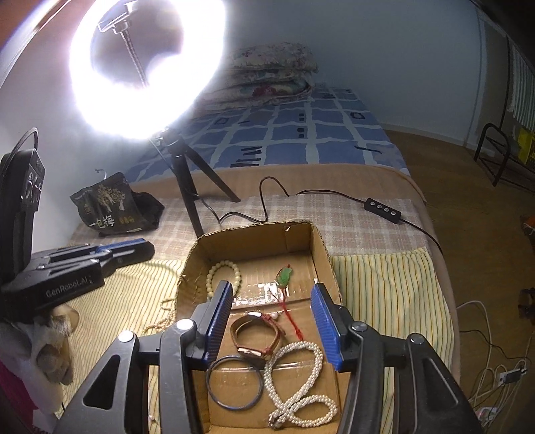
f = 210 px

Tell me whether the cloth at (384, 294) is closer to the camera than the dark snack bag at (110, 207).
yes
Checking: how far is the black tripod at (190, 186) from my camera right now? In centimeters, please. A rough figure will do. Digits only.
33
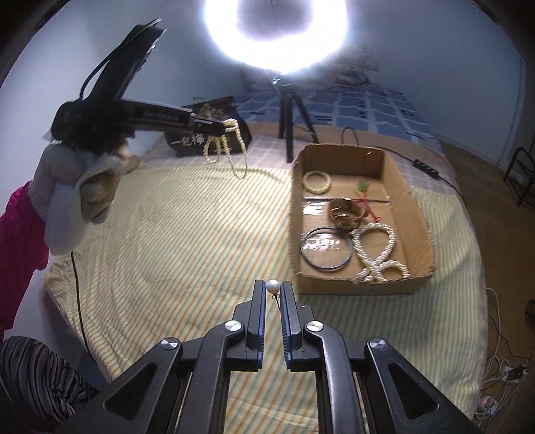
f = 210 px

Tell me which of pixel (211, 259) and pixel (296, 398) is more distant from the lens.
pixel (211, 259)
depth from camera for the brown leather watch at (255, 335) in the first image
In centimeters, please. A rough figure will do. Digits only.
23
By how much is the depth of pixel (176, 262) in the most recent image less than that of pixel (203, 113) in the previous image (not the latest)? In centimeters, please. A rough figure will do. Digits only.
62
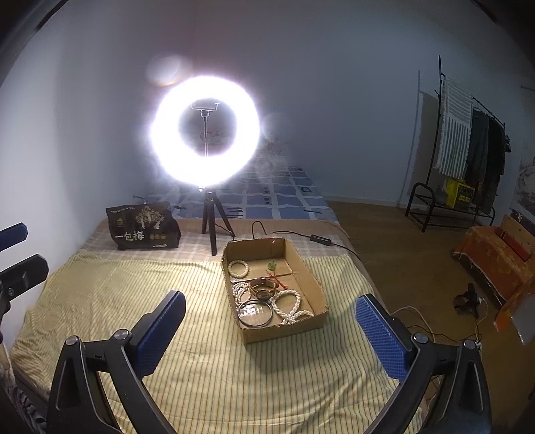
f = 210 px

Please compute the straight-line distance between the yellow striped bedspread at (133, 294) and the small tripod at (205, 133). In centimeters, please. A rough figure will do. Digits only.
44
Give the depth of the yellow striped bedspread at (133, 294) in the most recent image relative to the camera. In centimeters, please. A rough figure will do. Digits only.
41
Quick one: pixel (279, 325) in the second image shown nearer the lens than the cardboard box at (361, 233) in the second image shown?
yes
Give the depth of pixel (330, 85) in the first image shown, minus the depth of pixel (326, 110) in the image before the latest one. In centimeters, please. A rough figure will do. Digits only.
41
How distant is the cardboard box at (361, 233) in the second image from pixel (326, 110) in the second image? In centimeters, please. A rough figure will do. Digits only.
64
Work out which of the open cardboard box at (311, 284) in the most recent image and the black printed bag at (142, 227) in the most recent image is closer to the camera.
open cardboard box
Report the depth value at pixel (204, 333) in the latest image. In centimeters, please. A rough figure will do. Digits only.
35
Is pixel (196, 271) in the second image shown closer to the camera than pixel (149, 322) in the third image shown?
no
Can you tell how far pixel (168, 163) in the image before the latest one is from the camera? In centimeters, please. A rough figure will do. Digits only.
52
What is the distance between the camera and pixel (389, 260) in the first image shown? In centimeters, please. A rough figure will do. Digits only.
26
